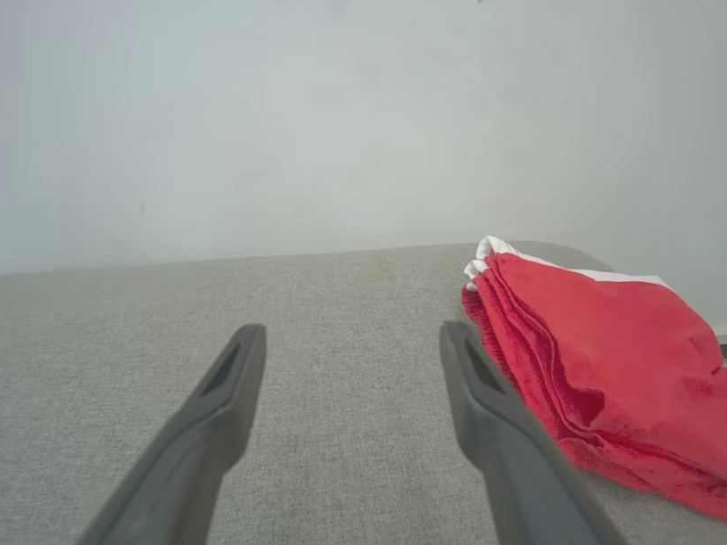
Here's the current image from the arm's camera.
The spot at pixel (4, 539) has a depth from the camera of 6 inches.
The estimated depth of the spot at pixel (121, 540) from the camera is 2 inches.
From where the picture was taken, the spot at pixel (45, 30) is about 17 inches away.
The spot at pixel (293, 86) has a depth from the camera of 19 inches.
Looking through the camera, the spot at pixel (100, 480) is about 7 inches away.
The camera depth at the spot at pixel (706, 60) is 20 inches.
